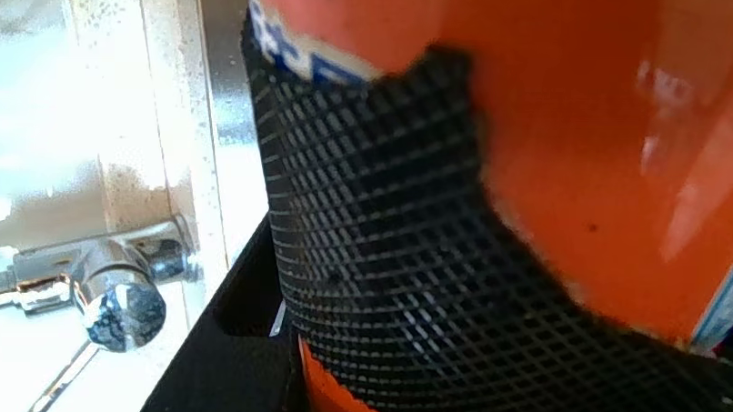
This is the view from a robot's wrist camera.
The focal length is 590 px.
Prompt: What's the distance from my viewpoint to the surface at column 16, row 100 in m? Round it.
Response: 0.41

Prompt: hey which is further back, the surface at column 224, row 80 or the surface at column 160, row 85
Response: surface at column 160, row 85

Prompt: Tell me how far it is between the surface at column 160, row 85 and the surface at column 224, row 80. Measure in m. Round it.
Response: 0.08

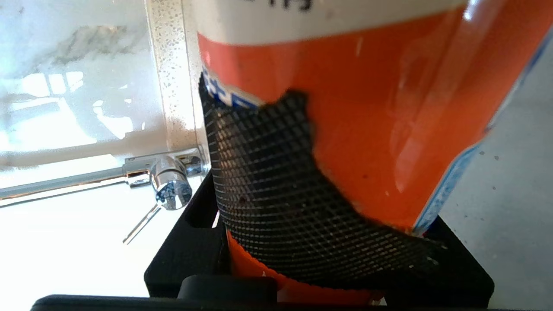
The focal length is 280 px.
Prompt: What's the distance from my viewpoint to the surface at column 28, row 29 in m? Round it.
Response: 0.32

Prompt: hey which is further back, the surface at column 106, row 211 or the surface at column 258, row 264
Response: surface at column 106, row 211

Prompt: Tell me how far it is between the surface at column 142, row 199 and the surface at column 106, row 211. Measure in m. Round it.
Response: 0.05

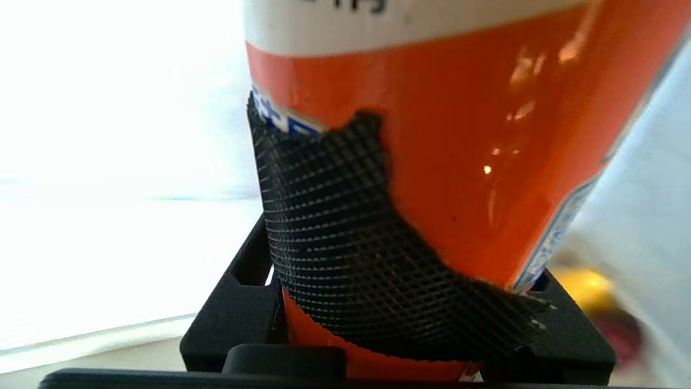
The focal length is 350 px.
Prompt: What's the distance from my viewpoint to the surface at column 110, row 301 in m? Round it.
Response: 0.47

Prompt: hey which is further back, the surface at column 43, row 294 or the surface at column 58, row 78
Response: surface at column 43, row 294

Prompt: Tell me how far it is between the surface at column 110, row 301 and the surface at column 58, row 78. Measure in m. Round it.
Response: 0.31

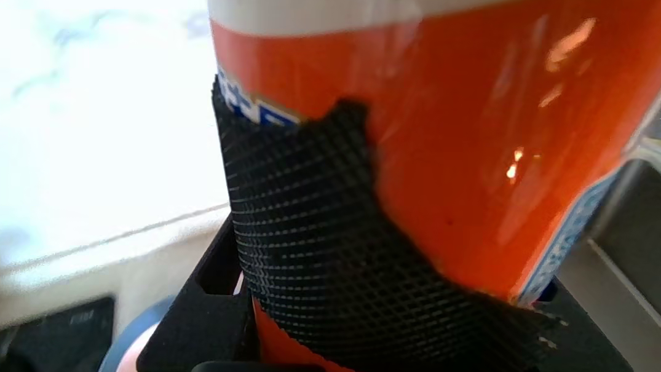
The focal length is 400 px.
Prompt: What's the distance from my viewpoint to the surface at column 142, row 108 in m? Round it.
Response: 0.41

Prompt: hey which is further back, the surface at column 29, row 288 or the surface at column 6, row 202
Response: surface at column 29, row 288

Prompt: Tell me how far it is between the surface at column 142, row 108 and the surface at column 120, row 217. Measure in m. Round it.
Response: 0.17

